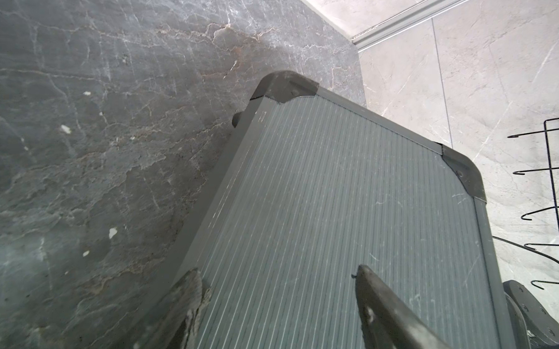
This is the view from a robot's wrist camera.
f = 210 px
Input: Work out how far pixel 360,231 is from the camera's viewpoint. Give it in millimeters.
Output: 153 mm
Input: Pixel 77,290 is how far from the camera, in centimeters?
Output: 12.9 cm
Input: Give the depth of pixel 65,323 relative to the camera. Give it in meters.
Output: 0.124 m
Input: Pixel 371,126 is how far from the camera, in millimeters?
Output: 188 mm
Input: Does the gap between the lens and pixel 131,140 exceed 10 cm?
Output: yes
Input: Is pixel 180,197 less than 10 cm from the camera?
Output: no
